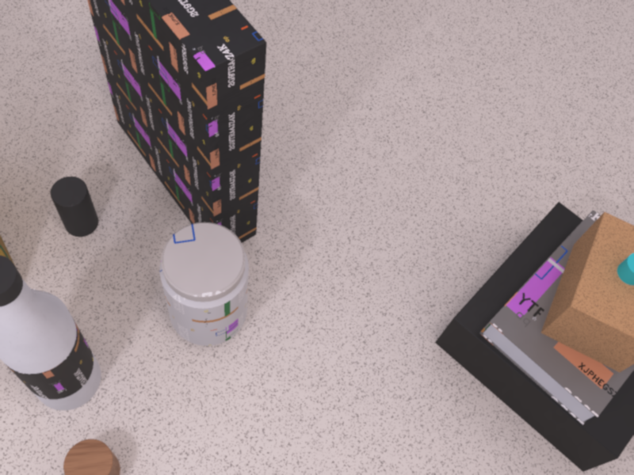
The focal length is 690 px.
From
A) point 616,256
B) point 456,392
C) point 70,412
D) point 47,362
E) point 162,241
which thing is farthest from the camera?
point 162,241

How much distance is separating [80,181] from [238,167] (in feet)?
0.588

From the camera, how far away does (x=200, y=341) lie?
662 millimetres

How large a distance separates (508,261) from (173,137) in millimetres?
339

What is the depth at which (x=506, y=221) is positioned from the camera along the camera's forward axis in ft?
2.561

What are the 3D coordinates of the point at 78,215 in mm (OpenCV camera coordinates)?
(-234, -21, 681)

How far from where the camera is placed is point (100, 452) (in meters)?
0.580

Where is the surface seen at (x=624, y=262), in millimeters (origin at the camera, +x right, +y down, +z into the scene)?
(250, 20, 565)

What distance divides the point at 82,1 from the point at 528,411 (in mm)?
708

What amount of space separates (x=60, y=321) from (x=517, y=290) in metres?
0.409

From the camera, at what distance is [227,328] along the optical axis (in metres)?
0.648

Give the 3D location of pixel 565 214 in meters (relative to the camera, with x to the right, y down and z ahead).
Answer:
(0.254, -0.024, 0.709)

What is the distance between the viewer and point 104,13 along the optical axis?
0.605 metres

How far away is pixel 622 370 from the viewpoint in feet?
1.956

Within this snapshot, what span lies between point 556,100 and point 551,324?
38.6 cm

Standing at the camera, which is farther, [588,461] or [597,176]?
[597,176]

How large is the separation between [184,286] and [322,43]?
17.09 inches

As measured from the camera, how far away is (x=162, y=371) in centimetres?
66.1

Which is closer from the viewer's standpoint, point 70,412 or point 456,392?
point 70,412

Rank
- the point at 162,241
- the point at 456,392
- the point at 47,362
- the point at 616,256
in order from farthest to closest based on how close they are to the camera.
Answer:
the point at 162,241
the point at 456,392
the point at 616,256
the point at 47,362

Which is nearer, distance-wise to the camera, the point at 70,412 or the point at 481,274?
the point at 70,412

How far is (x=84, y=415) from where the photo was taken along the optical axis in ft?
2.084

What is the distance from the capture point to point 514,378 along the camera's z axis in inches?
24.95
